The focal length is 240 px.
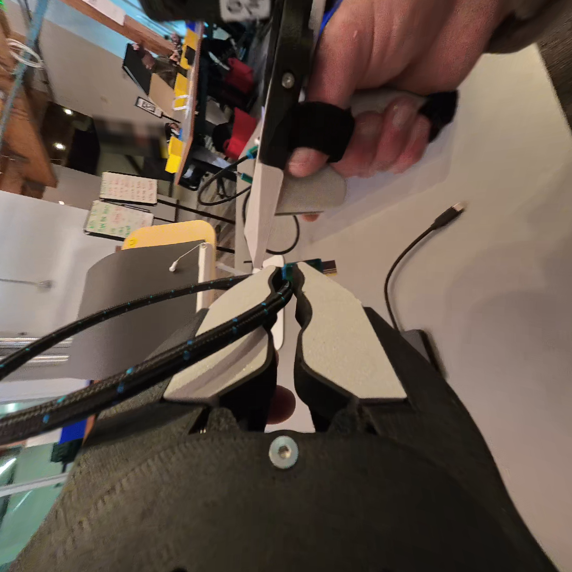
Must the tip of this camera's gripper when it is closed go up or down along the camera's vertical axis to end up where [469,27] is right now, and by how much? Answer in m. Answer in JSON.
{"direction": "up", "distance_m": 0.117}

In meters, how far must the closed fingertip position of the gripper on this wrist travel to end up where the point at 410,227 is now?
0.239

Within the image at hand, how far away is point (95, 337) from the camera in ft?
1.791

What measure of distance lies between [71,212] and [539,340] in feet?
17.875

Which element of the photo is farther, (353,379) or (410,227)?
(410,227)

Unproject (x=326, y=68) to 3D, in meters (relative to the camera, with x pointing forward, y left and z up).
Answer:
(0.117, -0.019, 0.106)

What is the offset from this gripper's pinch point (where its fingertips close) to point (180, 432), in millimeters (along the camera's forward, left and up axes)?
(-87, 25, -44)

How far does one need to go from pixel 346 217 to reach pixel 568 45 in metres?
0.343

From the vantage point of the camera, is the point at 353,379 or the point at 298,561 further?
the point at 353,379

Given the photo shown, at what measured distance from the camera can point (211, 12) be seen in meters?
0.146

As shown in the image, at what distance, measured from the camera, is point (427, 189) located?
0.969 feet

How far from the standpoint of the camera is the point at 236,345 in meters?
0.078

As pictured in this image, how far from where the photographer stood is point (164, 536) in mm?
39

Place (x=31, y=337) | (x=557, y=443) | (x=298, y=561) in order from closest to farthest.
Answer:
(x=298, y=561)
(x=557, y=443)
(x=31, y=337)

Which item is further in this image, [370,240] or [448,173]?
[370,240]

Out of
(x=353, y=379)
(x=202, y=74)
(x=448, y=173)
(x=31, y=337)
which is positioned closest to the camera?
(x=353, y=379)

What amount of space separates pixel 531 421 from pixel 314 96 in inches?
11.53

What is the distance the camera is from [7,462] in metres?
3.110

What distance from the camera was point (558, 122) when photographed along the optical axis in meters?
0.206

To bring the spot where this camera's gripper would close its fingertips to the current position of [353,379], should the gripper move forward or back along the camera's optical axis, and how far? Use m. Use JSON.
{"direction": "back", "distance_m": 0.075}

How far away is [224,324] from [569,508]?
294 millimetres

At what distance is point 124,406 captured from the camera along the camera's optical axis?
61 mm

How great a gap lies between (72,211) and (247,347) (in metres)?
5.389

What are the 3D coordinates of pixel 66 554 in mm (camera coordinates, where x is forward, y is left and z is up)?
(37, 34, -42)

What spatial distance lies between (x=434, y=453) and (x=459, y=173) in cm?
31.4

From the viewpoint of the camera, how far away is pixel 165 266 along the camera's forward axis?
0.525m

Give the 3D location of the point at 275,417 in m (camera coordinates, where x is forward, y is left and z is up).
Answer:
(0.105, 0.005, -0.058)
